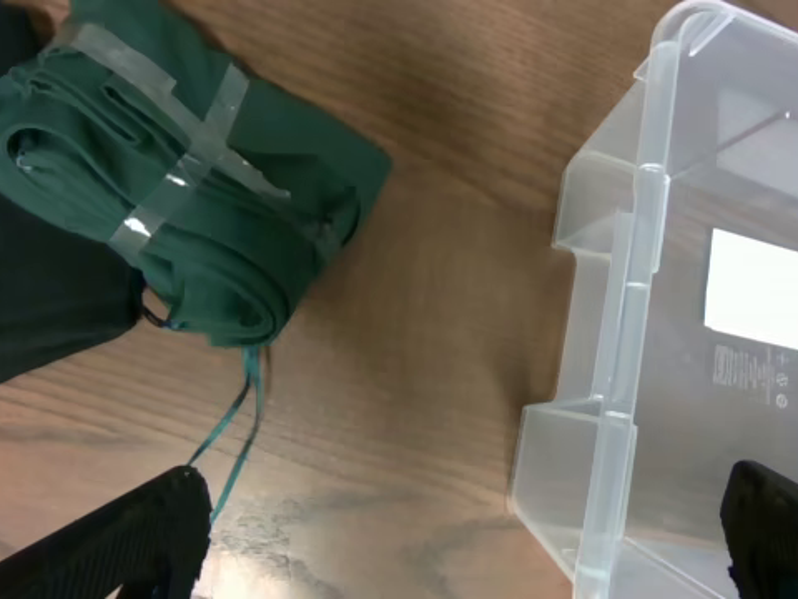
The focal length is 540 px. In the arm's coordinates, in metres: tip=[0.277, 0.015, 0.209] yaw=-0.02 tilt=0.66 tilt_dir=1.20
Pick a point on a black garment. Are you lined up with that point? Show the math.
Black garment: at (30, 290)
Spot straight below the gripper: (350, 419)
Offset right in the picture: about -0.150 m
Offset up in the picture: about 0.061 m
Picture right, in the arm's axes = (cos(yaw), sin(yaw)) = (cos(-0.02), sin(-0.02)) = (1.000, -0.020)
Picture up, in the arm's axes = (-sin(yaw), cos(yaw)) = (0.020, 1.000)
Move = offset right * picture right + offset up * picture up = -0.150 * (1.000, -0.020) + 0.061 * (0.020, 1.000) = (-0.149, 0.064) m
New position = tip + move = (0.277, 0.015) + (-0.149, 0.064) = (0.128, 0.079) m
Length of the move = sqrt((-0.149)^2 + 0.064^2) = 0.162 m
Lined up (within 0.02 m)? 0.162 >= 0.02, so no
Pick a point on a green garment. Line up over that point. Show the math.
Green garment: at (60, 133)
Spot straight below the gripper: (350, 419)
Offset right in the picture: about -0.126 m
Offset up in the picture: about 0.118 m
Picture right, in the arm's axes = (cos(yaw), sin(yaw)) = (cos(-0.02), sin(-0.02)) = (1.000, -0.020)
Picture up, in the arm's axes = (-sin(yaw), cos(yaw)) = (0.020, 1.000)
Move = offset right * picture right + offset up * picture up = -0.126 * (1.000, -0.020) + 0.118 * (0.020, 1.000) = (-0.124, 0.121) m
New position = tip + move = (0.277, 0.015) + (-0.124, 0.121) = (0.153, 0.136) m
Length of the move = sqrt((-0.124)^2 + 0.121^2) = 0.173 m
Lined up before the move (within 0.02 m)? 0.173 >= 0.02, so no
